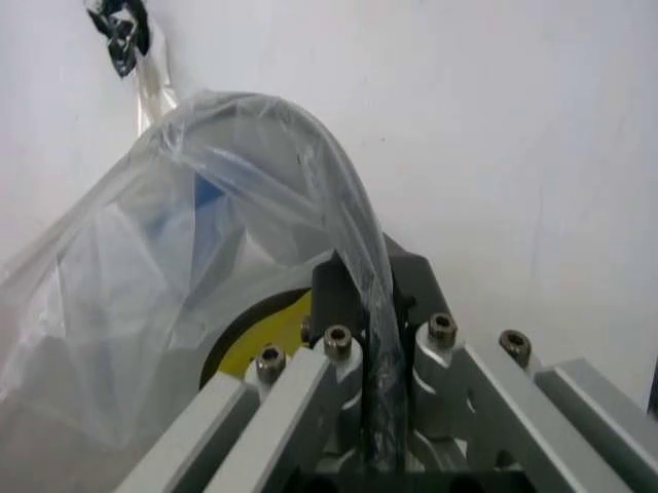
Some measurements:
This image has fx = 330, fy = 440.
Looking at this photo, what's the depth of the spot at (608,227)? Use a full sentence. The range from the camera to the spot at (608,227) is 314 mm.
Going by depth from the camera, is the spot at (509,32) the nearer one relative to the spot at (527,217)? Yes
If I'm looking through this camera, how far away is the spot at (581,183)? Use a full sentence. The spot at (581,183) is at a depth of 307 mm.
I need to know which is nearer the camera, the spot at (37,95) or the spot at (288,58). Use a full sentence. Looking at the spot at (37,95) and the spot at (288,58), the camera sits closer to the spot at (288,58).
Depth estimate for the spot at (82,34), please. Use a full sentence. From the viewpoint of this photo, the spot at (82,34) is 369 mm away.
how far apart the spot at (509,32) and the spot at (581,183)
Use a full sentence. The distance of the spot at (509,32) from the spot at (581,183) is about 127 mm.
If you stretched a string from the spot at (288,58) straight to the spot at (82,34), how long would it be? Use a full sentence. The real-world distance between the spot at (288,58) and the spot at (82,34) is approximately 243 mm.
